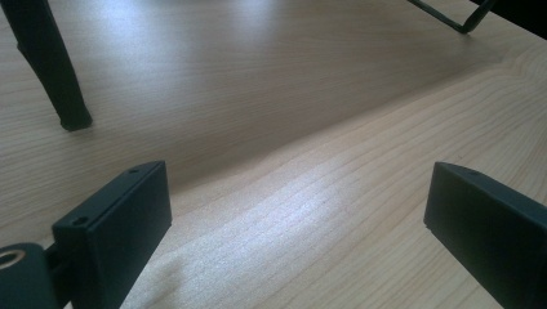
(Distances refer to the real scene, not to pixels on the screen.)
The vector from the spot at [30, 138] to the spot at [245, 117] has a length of 4.4in.
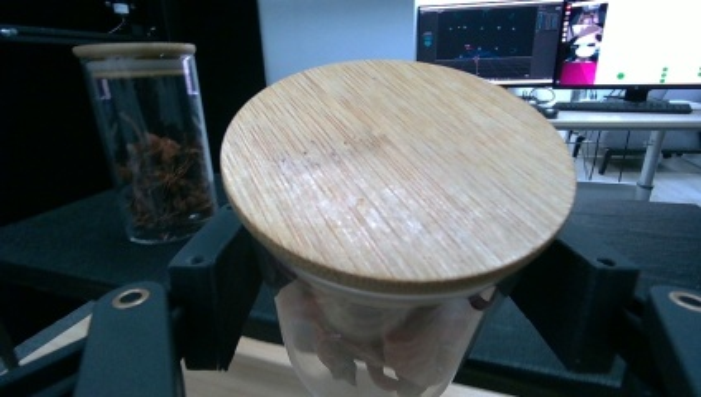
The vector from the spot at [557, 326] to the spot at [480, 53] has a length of 68.3in.
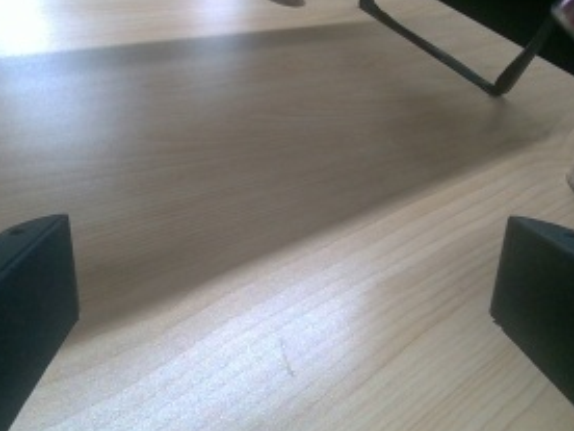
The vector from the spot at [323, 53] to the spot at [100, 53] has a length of 7.5in.
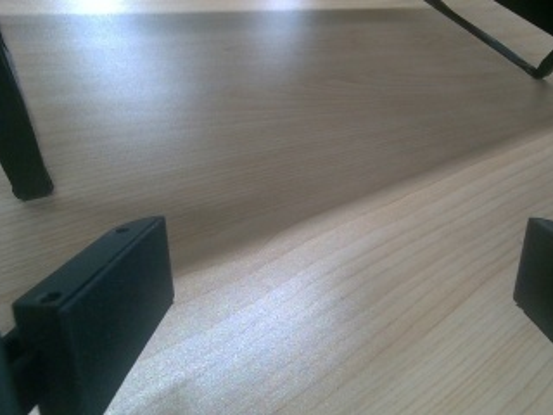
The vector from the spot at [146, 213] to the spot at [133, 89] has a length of 3.6in.
